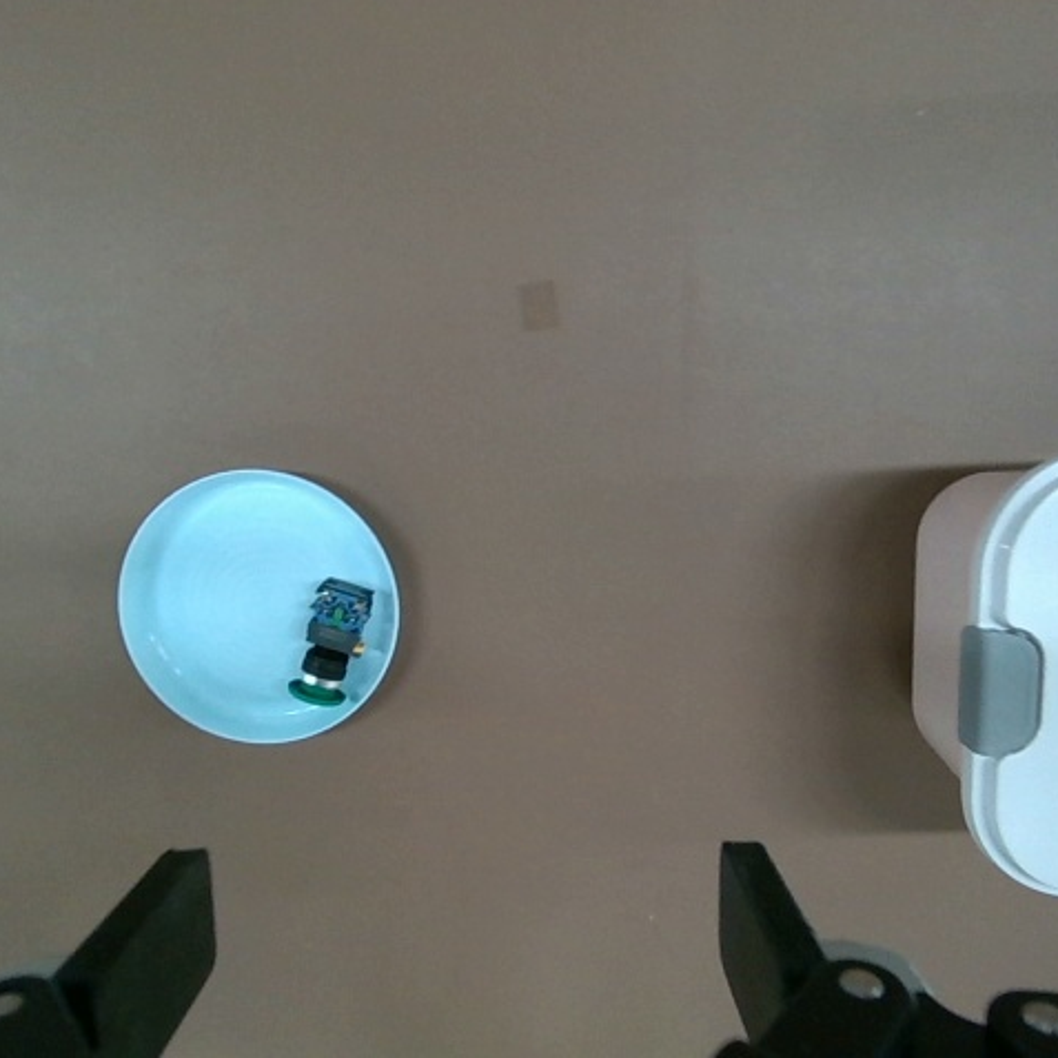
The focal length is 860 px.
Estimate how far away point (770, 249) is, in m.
0.541
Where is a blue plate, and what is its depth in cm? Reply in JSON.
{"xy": [198, 584], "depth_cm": 57.8}
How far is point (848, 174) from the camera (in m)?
0.533
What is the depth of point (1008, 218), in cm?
53.6
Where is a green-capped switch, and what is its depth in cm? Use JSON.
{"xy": [331, 637], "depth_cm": 55.2}
